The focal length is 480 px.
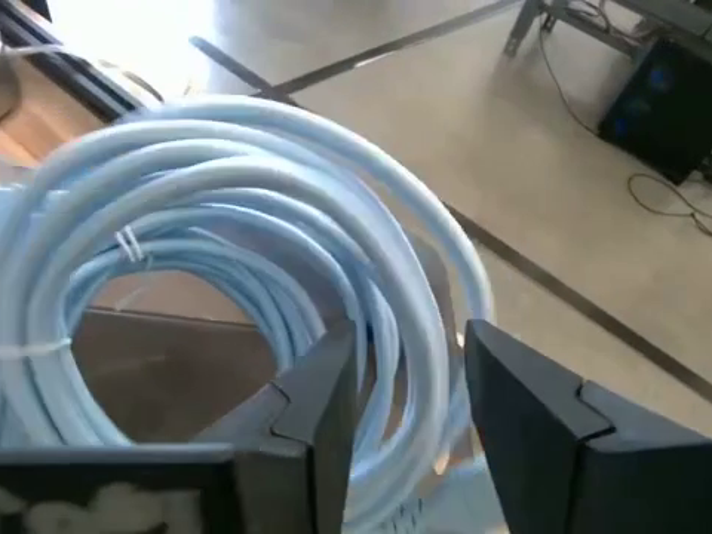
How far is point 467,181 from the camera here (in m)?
1.845

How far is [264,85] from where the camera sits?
6.421ft

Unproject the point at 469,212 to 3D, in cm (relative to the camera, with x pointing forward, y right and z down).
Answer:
(173.4, 41.1, -19.6)

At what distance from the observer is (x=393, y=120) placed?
1.990 metres

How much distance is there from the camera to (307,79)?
80.43 inches

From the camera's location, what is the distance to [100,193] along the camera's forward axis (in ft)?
0.430

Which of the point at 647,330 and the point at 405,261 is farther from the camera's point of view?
the point at 647,330

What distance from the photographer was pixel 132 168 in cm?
13.3

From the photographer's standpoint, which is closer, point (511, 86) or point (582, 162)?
point (582, 162)

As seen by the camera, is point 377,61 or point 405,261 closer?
point 405,261

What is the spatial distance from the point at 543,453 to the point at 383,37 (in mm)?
2642

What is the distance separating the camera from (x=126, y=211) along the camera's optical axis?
132mm

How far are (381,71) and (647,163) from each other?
131.0 centimetres

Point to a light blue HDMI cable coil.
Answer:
[200,223]

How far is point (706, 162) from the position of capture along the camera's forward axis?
216.2 centimetres

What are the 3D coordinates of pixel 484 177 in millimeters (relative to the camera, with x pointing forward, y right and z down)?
(1881, 506, -353)

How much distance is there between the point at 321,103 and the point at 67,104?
1.709 metres

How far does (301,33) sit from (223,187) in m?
2.404
